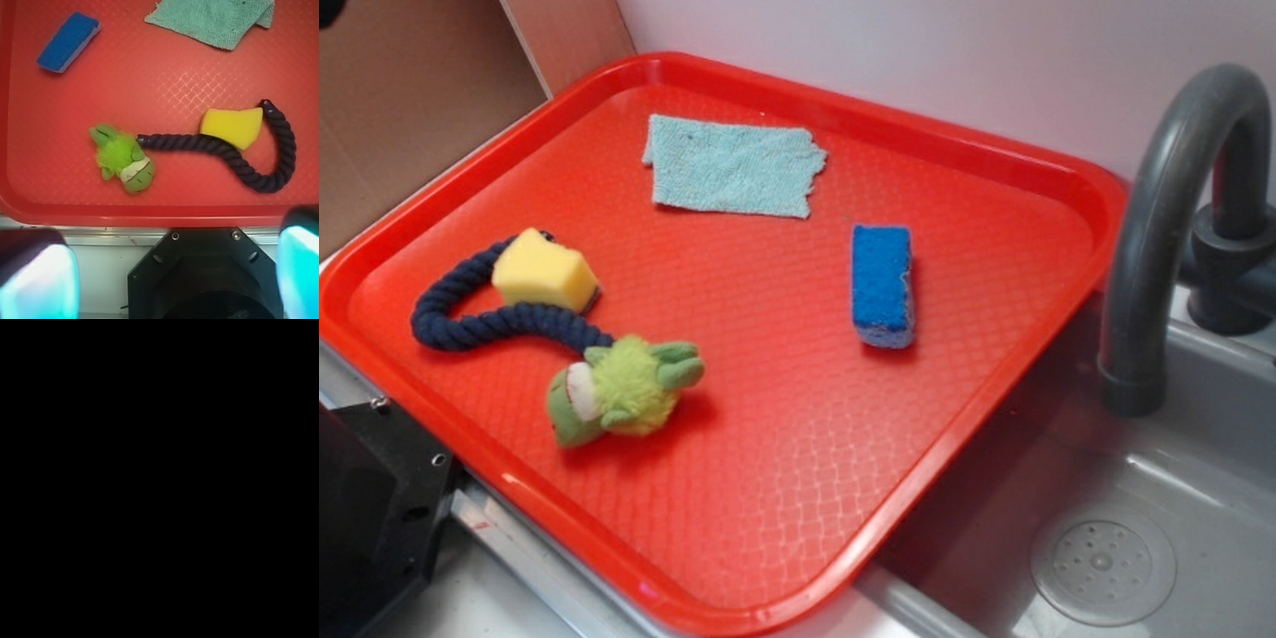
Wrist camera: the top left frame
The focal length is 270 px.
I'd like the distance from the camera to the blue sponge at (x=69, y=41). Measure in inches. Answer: 10.5
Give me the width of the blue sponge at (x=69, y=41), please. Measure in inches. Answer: 1.2
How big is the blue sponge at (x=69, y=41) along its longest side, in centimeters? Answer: 6.8
